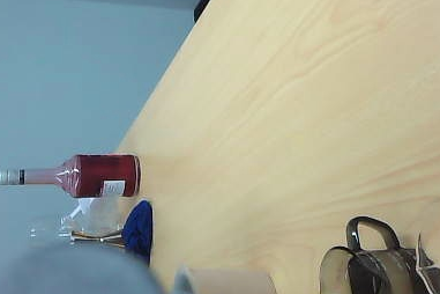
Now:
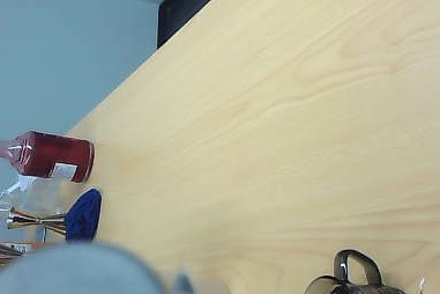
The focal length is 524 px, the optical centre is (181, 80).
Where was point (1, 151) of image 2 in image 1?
[50, 178]
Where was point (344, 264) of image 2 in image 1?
[355, 232]
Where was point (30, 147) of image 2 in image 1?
[77, 170]
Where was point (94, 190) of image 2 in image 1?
[144, 201]
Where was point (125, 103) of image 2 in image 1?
[158, 112]
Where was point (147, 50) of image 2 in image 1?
hidden
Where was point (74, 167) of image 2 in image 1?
[122, 182]
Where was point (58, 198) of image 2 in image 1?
[117, 215]
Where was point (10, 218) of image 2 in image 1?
[72, 240]
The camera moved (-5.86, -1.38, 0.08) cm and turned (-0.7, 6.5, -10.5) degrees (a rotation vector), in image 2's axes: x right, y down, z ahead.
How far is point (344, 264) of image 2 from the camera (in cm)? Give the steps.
Match in image 1: (355, 232)
Lens distortion: small
With the camera's turn undone = (355, 232) rotated by (0.7, -6.5, 10.5) degrees = (262, 244)
Shift in x = 262 - 344 = -82 px
Pixels from centre = 262 - 181 = 81 px
Depth = (focal length * move right - pixels from centre * move ahead) / shift = (524 * (-5.86) - 81 * 0.08) / (-82) = (-3070.64 - 6.48) / (-82) = -3077.12 / (-82) = 37.5 cm
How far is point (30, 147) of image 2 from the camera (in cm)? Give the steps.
Match in image 1: (77, 170)
Lens distortion: small
With the camera's turn undone = (77, 170) rotated by (0.7, -6.5, 10.5) degrees = (-1, 140)
Shift in x = -1 - 30 = -31 px
Pixels from centre = -1 - 181 = -182 px
Depth = (focal length * move right - pixels from centre * move ahead) / shift = (524 * (-5.86) - (-182) * 0.08) / (-31) = (-3070.64 - (-14.56)) / (-31) = -3056.08 / (-31) = 98.6 cm
